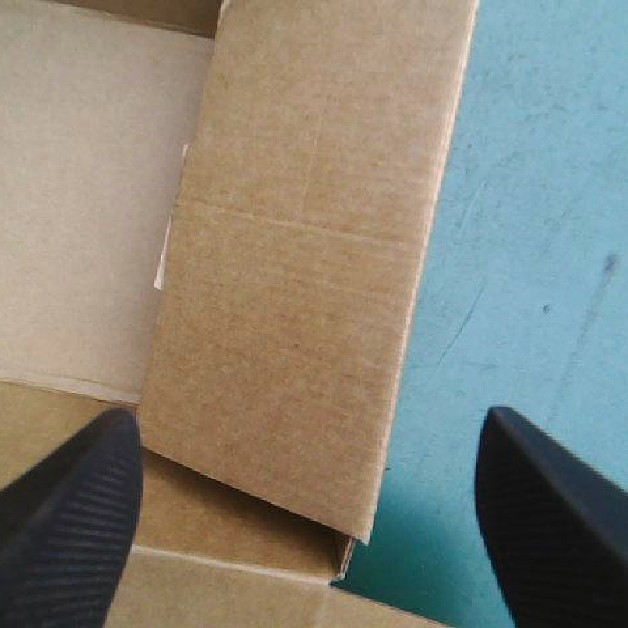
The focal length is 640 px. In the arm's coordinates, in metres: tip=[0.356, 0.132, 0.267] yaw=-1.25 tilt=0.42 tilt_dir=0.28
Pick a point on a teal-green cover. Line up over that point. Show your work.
Teal-green cover: at (575, 196)
Spot straight below the gripper: (292, 374)
Gap right in the image ≈ 0.135 m
Gap up in the image ≈ 0.088 m
Image right, in the arm's axes = (cos(yaw), sin(yaw)) = (cos(-1.25), sin(-1.25)) = (0.315, -0.949)
Image up, in the arm's axes = (-sin(yaw), cos(yaw)) = (0.949, 0.315)
Move = gap right * image right + gap up * image up = 0.135 * (0.315, -0.949) + 0.088 * (0.949, 0.315) = (0.126, -0.100) m
New position = tip + move = (0.356, 0.132) + (0.126, -0.100) = (0.482, 0.032) m
Length of the move = sqrt(0.126^2 + (-0.100)^2) = 0.161 m
Lined up before the move (within 0.02 m)? 0.161 >= 0.02, so no
